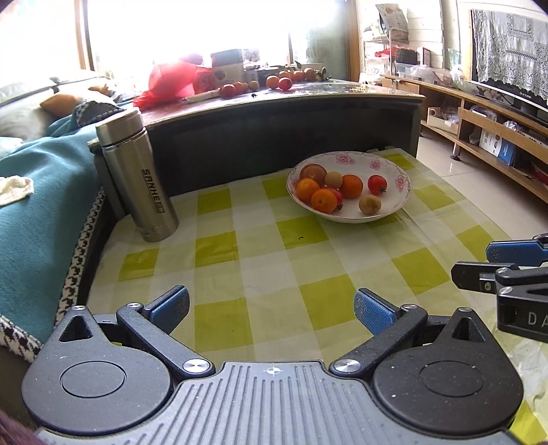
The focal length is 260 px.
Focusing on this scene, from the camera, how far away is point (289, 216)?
35.3 cm

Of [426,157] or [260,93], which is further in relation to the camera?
[426,157]

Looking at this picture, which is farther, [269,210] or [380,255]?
[269,210]

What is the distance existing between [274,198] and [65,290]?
1.056 feet

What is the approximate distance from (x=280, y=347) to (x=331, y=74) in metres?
3.027

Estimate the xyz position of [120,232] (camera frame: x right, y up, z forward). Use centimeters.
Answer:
(-25.4, -0.4, 37.3)

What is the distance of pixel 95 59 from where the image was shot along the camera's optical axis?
1753mm

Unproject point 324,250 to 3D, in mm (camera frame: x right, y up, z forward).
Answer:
(61, -23, 296)

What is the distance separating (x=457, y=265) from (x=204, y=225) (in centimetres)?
31.5

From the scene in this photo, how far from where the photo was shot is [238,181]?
0.437 meters

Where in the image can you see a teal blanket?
(41,191)

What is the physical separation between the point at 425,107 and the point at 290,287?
167.4 cm

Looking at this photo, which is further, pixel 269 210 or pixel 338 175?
pixel 269 210

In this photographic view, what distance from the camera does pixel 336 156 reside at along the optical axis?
0.409 m

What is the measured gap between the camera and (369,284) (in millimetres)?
250

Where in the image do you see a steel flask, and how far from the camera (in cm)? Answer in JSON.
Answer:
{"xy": [140, 177], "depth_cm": 28.6}

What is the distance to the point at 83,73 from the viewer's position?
1.372 metres

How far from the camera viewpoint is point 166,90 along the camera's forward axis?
0.560 metres

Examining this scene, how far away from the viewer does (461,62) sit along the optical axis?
0.956m
